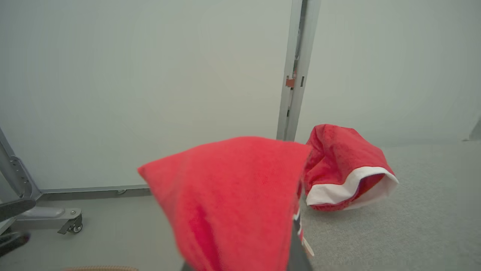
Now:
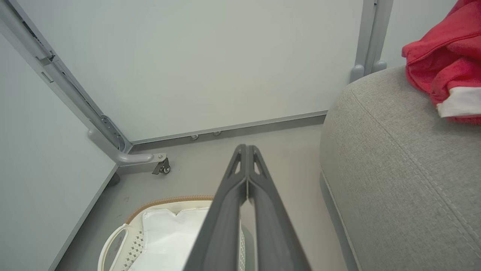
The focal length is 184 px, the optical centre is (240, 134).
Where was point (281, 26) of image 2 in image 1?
[218, 104]
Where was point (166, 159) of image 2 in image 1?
[79, 215]
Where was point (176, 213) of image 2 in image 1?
out of view
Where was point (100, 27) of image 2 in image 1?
[39, 70]
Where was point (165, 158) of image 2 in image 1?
[79, 215]
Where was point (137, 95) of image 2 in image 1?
[63, 140]
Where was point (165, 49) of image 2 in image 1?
[106, 103]
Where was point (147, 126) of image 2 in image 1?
[65, 174]
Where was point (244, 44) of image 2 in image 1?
[185, 112]
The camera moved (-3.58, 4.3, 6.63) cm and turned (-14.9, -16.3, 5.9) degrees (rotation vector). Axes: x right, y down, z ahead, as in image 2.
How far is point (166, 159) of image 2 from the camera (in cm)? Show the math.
Same point in image 1: (79, 215)
Lens distortion: too large to triangulate
Depth ~ 72.7 cm
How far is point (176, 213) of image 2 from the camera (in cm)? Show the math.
Same point in image 1: out of view, so can't triangulate
Depth ~ 47.9 cm
